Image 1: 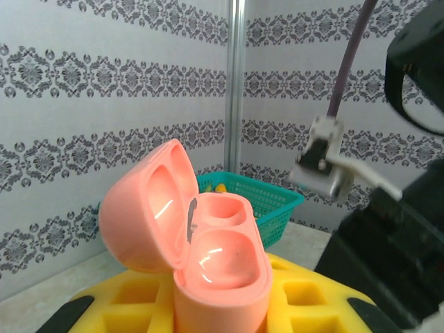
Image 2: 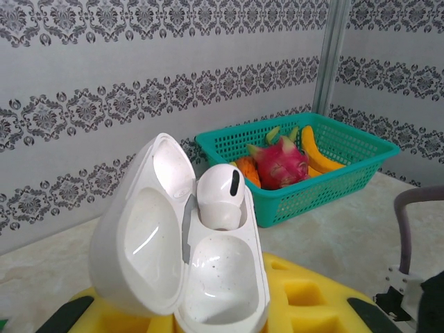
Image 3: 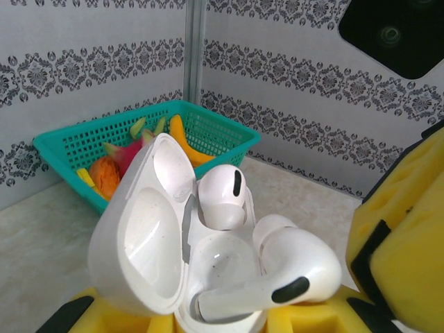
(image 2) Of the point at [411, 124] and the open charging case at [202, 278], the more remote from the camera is the point at [411, 124].
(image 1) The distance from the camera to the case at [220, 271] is 2.5 in.
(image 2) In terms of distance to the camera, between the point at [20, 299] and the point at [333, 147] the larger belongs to the point at [333, 147].
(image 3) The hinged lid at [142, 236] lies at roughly 2.4 in from the camera.
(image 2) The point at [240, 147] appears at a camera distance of 25.5 in.
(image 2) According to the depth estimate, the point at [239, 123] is 26.1 in from the camera.
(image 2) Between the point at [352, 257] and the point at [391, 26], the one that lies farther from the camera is the point at [391, 26].
